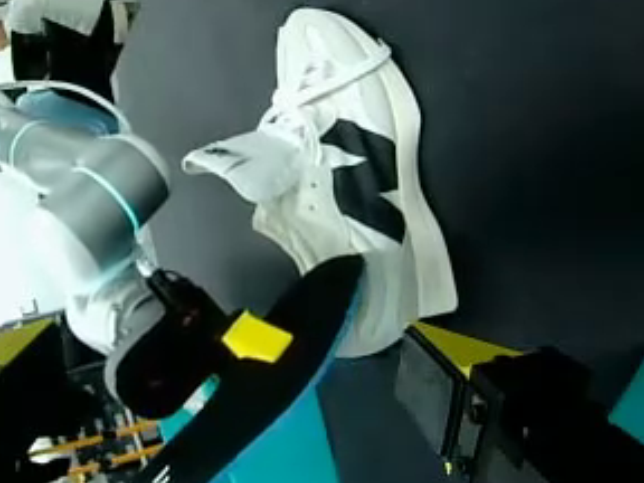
Input: Work out how far the shoe near (349, 175) is from the camera's viewpoint. Give it in mm. Say it as you would aloud.
Output: Three hundred thirty-six millimetres.
Input: Work out how far the surface at (177, 231) is from the camera's viewpoint. Give it in mm. Say it as you would aloud.
Output: Eight hundred ninety-three millimetres.
Input: Work out how far the surface at (381, 298) is from the camera's viewpoint. Give it in mm. Say it as you would aloud.
Output: Three hundred thirty-six millimetres.
Input: Work out how far the surface at (162, 403) is from the camera's viewpoint. Give it in mm. Say it as you would aloud.
Output: Three hundred forty-six millimetres.
Input: Work out how far the surface at (235, 461) is from the camera's viewpoint. Give it in mm. Say it as you would aloud.
Output: Two hundred twenty-eight millimetres.
